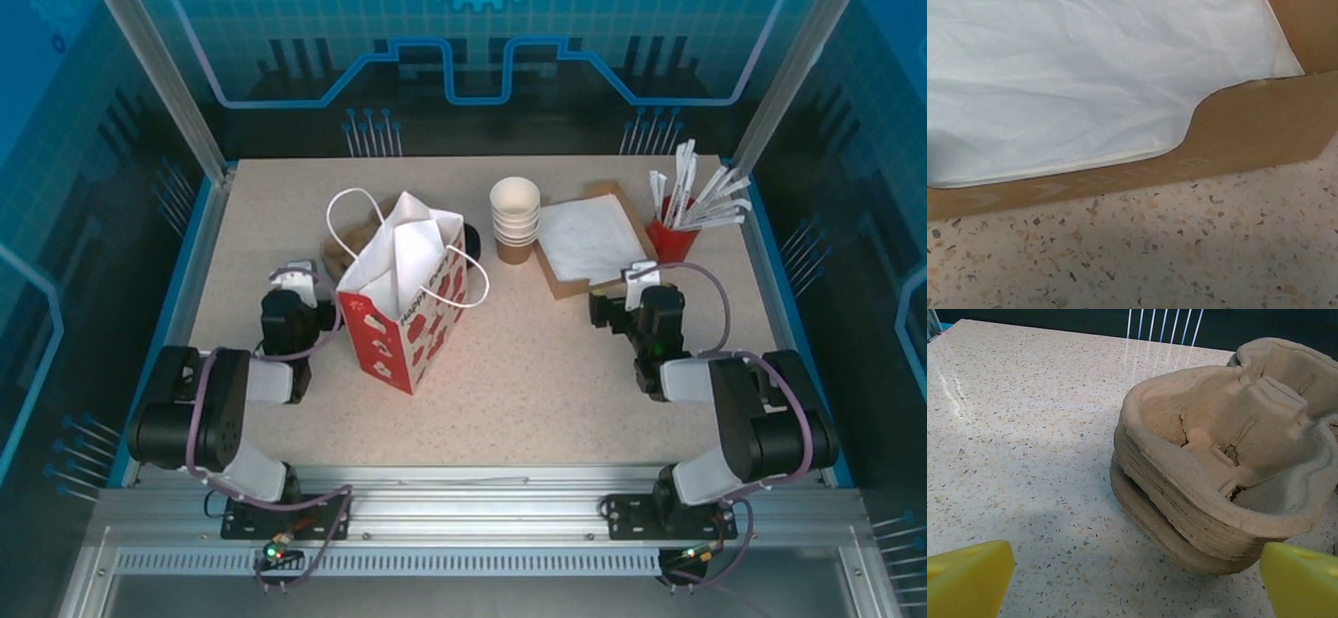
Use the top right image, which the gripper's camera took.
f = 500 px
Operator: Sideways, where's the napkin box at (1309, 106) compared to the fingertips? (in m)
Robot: 0.057 right
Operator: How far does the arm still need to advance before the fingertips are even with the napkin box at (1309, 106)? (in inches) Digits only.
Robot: 2.7
